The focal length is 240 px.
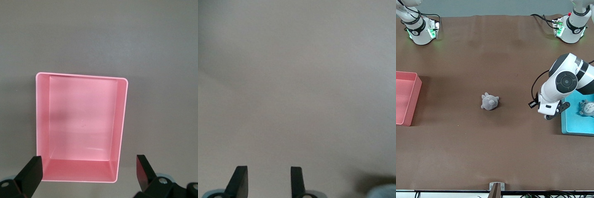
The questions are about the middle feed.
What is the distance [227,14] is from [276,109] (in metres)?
0.138

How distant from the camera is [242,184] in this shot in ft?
0.467

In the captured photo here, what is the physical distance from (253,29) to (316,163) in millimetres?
211

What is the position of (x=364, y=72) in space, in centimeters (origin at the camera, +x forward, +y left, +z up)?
(31.6, -8.7, 3.5)

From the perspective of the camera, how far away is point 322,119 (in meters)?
0.336

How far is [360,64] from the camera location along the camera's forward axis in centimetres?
31.3

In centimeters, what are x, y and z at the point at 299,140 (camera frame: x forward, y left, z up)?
(34.6, -0.3, -6.0)

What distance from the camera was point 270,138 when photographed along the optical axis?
344 millimetres

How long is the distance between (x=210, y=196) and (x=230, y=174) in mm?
262

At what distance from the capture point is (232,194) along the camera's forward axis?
122 mm

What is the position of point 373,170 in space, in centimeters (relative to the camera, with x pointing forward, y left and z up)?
(36.4, -11.5, -10.8)

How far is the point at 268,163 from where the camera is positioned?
1.173 feet

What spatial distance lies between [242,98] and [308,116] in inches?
3.75

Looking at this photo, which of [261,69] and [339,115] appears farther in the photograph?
[339,115]

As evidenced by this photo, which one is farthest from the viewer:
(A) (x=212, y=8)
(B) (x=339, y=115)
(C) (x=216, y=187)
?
(C) (x=216, y=187)

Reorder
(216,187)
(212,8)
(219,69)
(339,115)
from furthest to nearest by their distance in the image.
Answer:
(216,187) → (339,115) → (219,69) → (212,8)

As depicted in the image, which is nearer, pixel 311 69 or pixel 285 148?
pixel 311 69

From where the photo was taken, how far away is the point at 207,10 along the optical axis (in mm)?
286

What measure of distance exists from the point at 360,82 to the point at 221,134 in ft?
0.680

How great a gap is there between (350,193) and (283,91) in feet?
0.648

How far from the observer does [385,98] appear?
0.328m

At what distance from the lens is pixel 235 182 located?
0.136m
